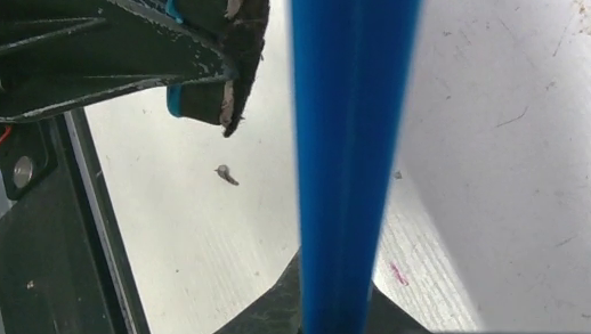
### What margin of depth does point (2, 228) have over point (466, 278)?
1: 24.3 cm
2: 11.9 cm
1: 24.3 cm

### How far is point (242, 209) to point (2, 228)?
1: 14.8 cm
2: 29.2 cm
2: 29.2 cm

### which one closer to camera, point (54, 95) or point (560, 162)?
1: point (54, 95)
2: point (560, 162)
1: point (54, 95)

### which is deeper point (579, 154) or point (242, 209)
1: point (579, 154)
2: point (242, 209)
2: point (242, 209)

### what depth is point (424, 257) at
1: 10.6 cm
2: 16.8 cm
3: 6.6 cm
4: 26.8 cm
4: 26.8 cm

